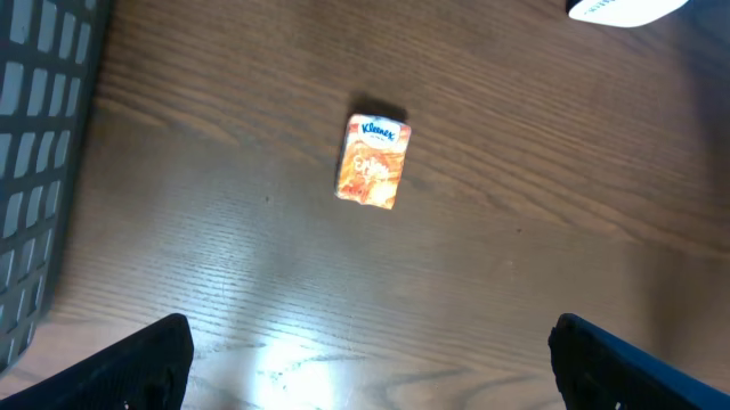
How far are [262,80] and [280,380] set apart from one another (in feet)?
0.939

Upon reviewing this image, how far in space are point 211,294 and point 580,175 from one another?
38.9 cm

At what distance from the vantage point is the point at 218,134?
315 mm

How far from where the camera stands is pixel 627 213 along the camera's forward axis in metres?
0.411

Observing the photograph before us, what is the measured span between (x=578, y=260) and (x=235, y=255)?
363 millimetres

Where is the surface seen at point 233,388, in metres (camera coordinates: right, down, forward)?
(-0.132, 0.179, 0.358)

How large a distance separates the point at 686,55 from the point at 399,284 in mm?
390

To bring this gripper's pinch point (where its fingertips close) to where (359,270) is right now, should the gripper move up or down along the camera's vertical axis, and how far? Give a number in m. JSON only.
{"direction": "down", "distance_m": 0.029}

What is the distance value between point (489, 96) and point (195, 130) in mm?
270

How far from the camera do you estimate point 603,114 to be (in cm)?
38.4

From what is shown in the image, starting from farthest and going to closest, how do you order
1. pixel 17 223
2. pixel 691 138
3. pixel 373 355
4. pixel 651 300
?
pixel 651 300 > pixel 691 138 > pixel 373 355 > pixel 17 223

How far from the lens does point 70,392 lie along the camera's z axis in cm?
6.3

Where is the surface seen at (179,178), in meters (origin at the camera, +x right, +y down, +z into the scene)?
(-0.162, -0.024, 0.315)

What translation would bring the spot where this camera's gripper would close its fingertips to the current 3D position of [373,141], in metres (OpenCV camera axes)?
(0.005, -0.087, 0.215)

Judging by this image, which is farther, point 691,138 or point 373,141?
point 691,138

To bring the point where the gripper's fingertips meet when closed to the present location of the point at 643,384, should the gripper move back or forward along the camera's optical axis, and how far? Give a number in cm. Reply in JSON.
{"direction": "back", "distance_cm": 3.3}

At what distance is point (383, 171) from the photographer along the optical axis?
12.44 inches

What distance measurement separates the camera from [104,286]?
319 mm

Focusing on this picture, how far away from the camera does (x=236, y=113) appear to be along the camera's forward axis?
315mm

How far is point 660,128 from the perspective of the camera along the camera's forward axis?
401mm

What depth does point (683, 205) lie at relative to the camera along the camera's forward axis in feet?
1.395

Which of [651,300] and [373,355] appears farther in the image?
[651,300]

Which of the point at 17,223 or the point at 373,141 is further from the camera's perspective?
the point at 373,141

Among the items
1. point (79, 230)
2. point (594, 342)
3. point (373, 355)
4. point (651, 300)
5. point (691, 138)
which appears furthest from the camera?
point (651, 300)

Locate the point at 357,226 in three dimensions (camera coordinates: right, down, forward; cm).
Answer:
(-1.0, 1.9, 35.4)

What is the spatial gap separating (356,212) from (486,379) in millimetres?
247

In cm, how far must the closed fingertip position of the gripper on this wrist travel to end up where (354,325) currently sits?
29.0
